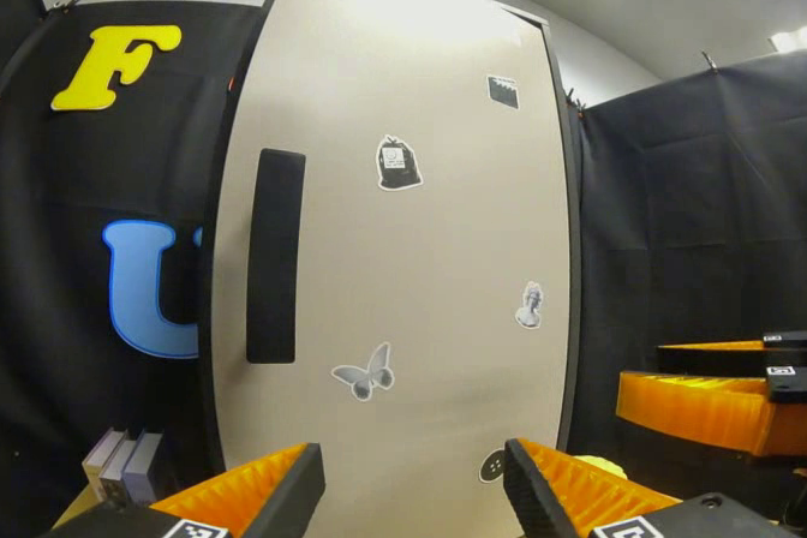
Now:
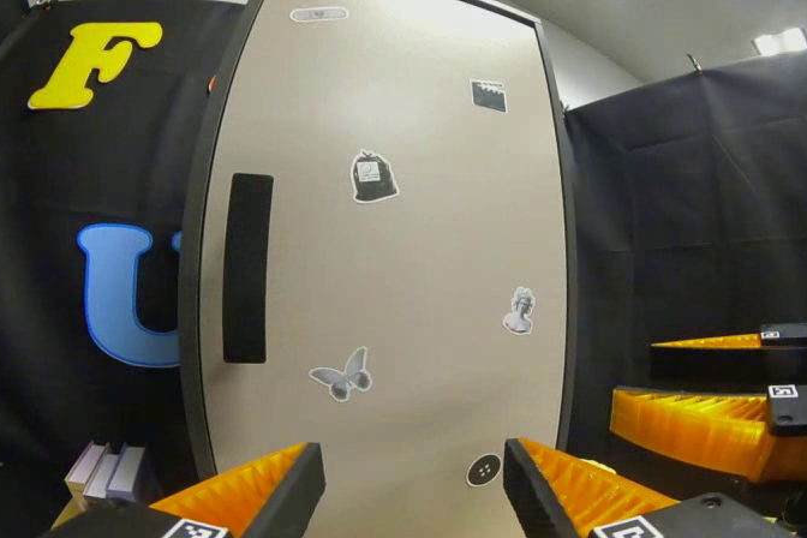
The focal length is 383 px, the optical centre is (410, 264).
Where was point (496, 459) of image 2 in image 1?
[504, 455]
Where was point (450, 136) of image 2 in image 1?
[468, 129]
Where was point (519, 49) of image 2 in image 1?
[528, 48]
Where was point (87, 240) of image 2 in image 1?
[111, 236]
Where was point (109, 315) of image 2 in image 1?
[133, 308]
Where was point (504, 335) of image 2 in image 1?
[515, 330]
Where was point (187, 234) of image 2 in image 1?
[208, 229]
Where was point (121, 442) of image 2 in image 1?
[140, 429]
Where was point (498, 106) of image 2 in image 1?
[512, 102]
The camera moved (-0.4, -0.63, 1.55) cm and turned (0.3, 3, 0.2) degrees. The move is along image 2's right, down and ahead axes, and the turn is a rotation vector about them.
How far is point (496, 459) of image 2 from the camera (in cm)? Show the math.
Same point in image 1: (504, 455)
Lens distortion: too large to triangulate
Depth ≈ 34.5 cm
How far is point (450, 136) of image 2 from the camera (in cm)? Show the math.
Same point in image 1: (468, 129)
Lens distortion: too large to triangulate
Depth ≈ 35.5 cm
